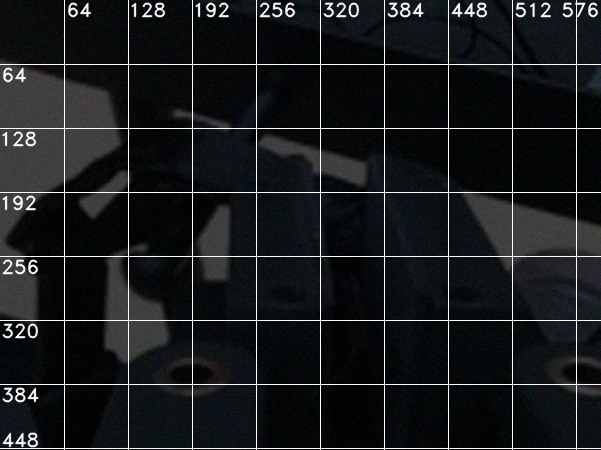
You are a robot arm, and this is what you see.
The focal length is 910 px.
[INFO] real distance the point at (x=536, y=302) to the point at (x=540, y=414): 287 mm.
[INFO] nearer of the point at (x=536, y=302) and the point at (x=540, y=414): The point at (x=540, y=414).
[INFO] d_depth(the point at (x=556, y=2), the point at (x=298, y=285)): 1474 mm.
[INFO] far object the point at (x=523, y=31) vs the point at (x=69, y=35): The point at (x=523, y=31).
